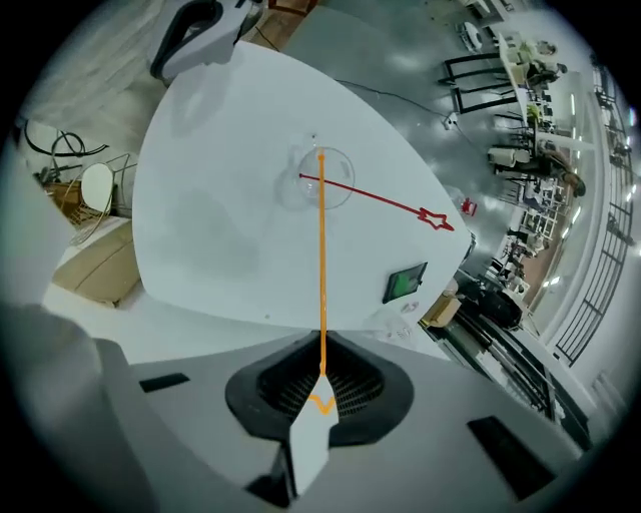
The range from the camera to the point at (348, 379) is 8 cm.
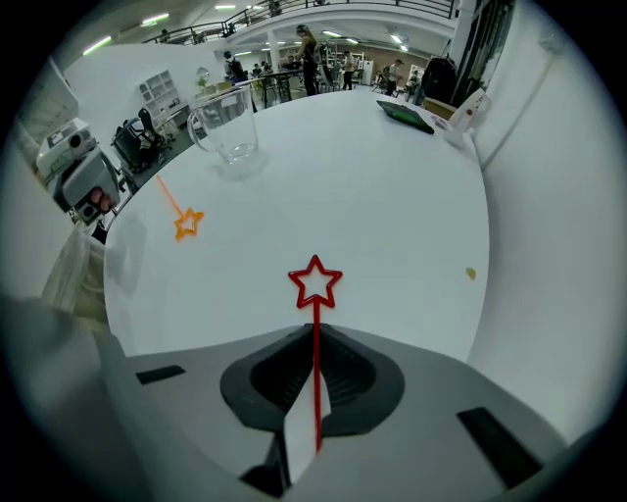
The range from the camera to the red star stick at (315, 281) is 13 cm.
